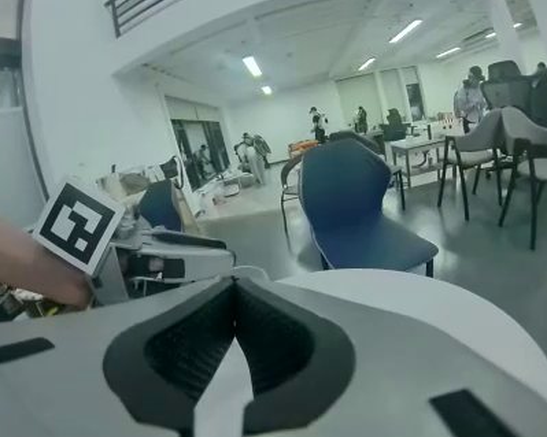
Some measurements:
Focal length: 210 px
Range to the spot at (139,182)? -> 1.92 meters
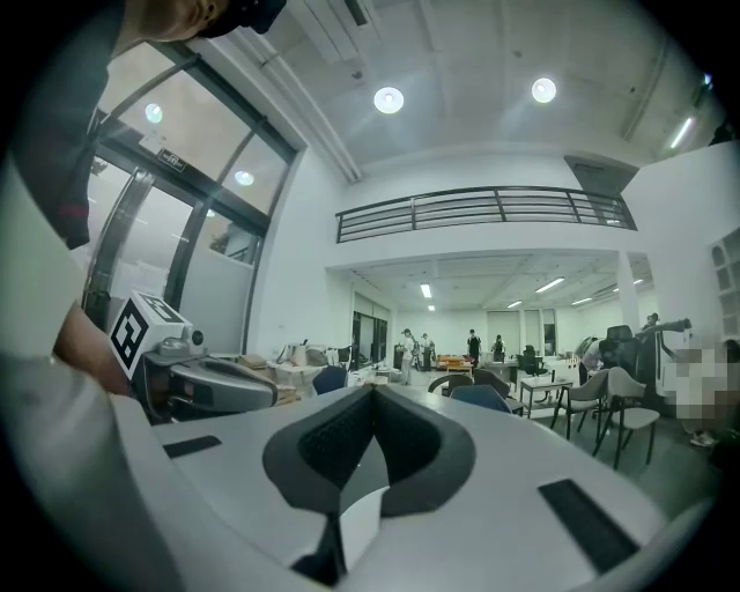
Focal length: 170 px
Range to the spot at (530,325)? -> 6.04 meters
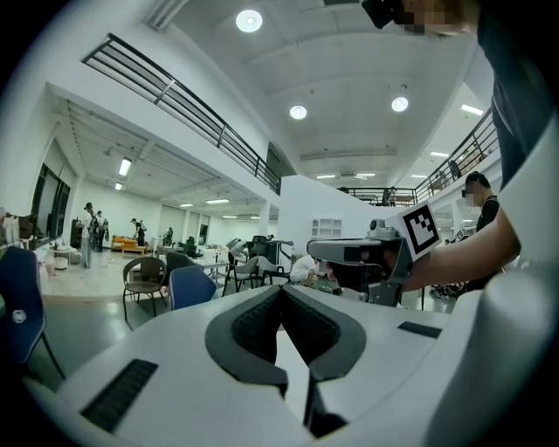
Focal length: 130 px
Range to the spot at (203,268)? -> 2.45 meters
